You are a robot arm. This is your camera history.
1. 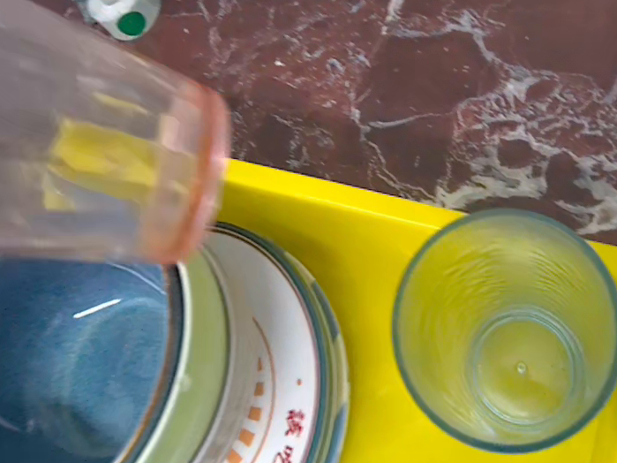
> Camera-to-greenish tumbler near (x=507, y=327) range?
13.5 inches
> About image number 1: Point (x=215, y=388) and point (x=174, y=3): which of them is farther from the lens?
point (x=174, y=3)
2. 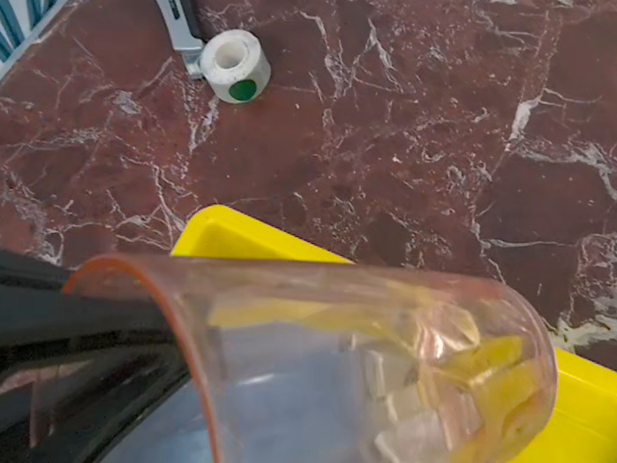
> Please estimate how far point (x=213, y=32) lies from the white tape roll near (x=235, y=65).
2.2 inches
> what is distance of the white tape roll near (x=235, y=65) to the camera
21.0 inches
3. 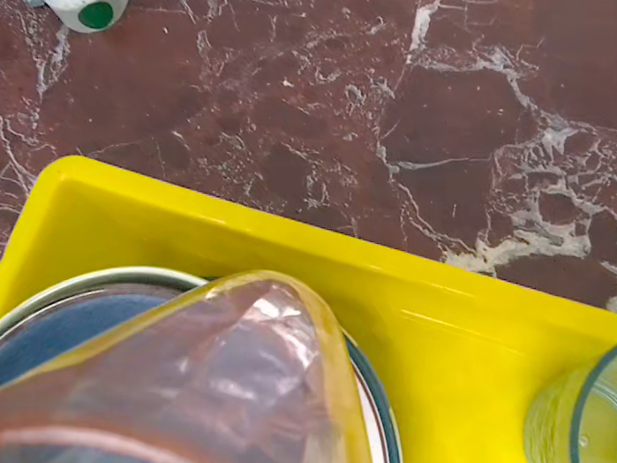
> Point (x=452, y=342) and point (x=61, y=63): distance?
13.1 inches
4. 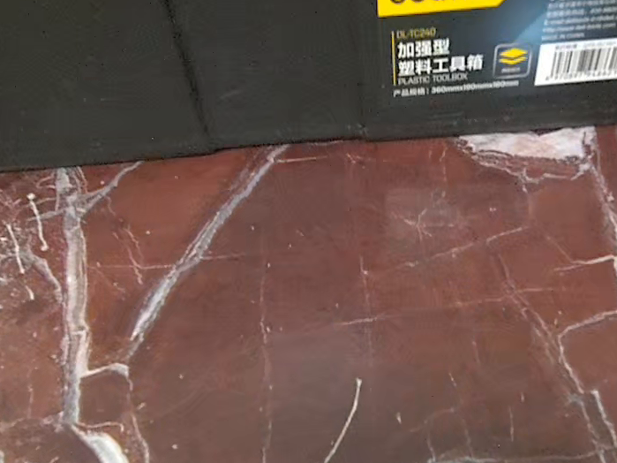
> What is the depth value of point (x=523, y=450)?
7.3 inches
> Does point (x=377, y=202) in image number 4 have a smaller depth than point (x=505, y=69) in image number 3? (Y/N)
Y
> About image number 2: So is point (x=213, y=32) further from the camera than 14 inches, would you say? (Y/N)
Y
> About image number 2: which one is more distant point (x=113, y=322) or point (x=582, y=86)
point (x=582, y=86)
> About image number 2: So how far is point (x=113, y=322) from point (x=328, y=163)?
14.0 inches
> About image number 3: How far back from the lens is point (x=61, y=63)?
17.8 inches
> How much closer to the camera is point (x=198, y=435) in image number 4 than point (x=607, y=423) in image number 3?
4.7 inches
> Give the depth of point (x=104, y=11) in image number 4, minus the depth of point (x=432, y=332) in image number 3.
-5.2 inches
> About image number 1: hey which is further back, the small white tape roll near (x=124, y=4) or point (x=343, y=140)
the small white tape roll near (x=124, y=4)
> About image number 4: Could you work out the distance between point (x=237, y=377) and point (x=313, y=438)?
1.4 inches
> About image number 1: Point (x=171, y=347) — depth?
10.3 inches
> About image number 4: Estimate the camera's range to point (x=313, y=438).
7.8 inches
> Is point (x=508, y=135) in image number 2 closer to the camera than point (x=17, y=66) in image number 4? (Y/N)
N
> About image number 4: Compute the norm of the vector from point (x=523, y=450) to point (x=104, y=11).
8.0 inches
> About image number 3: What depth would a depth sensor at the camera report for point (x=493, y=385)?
13.5 inches
